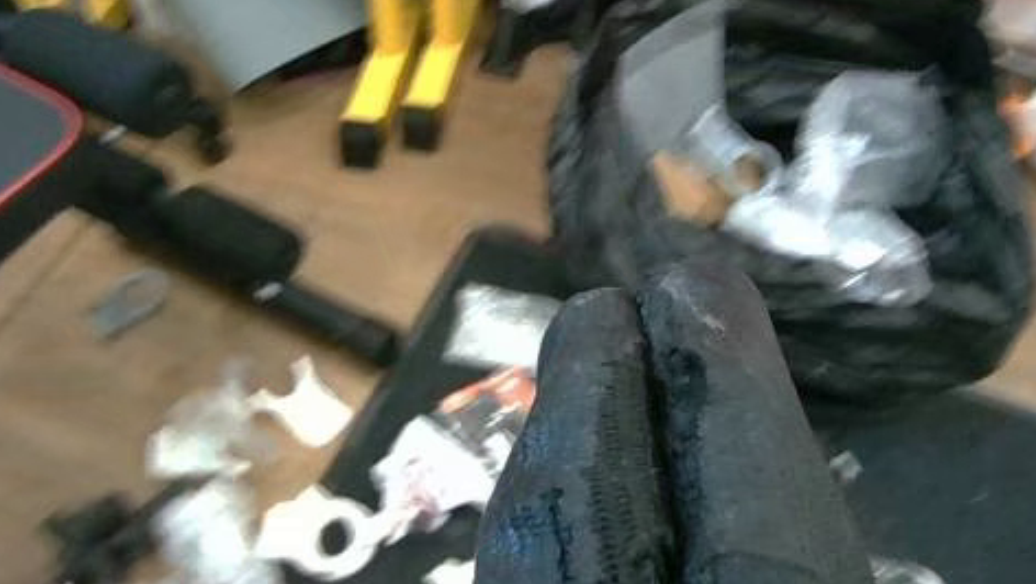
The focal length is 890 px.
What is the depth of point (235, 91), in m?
1.092
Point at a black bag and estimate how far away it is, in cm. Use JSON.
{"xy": [800, 25], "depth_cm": 96.3}
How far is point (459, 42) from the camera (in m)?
1.233
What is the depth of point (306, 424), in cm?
87.0
